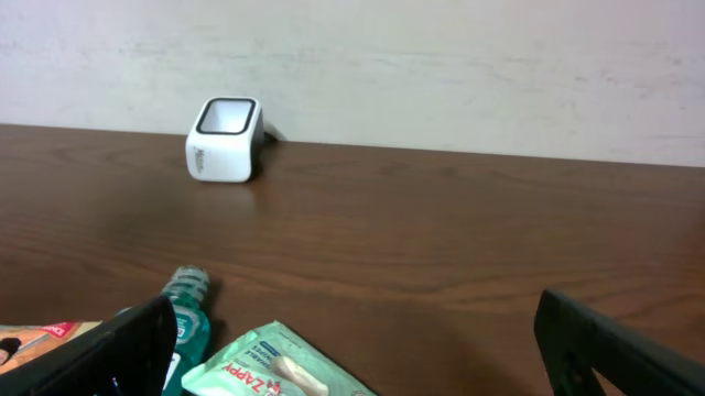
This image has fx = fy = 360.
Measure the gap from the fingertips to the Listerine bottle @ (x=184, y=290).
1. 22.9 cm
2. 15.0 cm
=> 1.
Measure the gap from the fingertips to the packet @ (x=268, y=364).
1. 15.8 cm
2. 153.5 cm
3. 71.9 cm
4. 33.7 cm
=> 1.
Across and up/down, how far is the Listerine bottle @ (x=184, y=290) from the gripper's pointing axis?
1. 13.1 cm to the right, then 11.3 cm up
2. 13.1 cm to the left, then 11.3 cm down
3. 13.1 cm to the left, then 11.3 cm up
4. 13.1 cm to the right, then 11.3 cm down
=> 2.
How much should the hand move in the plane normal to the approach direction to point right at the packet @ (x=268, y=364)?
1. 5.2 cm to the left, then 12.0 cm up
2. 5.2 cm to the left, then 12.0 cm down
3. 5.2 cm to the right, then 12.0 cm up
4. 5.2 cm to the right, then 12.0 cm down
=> 2.
